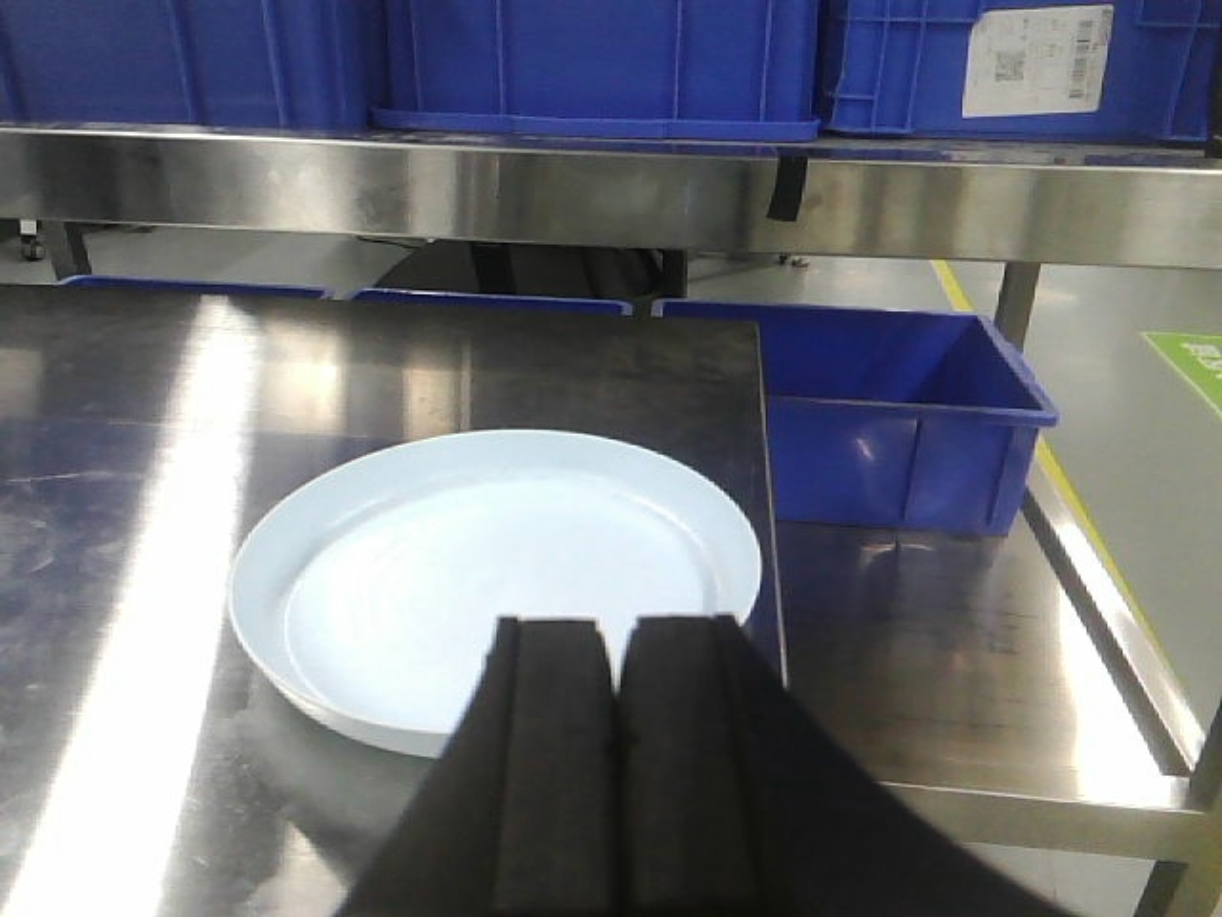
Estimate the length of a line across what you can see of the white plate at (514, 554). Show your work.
True size ≈ 17.9 cm
Opposite edges: (261, 665), (698, 474)
Size in the image = √((698 - 261)² + (665 - 474)²) = 477 px
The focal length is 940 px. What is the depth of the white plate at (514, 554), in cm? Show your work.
Distance from the camera = focal length · true size / size in the image = 940 · 17.9 / 477 = 35.3 cm
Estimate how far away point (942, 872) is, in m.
0.070
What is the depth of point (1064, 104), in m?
0.719
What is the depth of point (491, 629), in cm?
32.8
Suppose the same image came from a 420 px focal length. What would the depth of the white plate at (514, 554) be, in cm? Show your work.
Distance from the camera = focal length · true size / size in the image = 420 · 17.9 / 477 = 15.8 cm
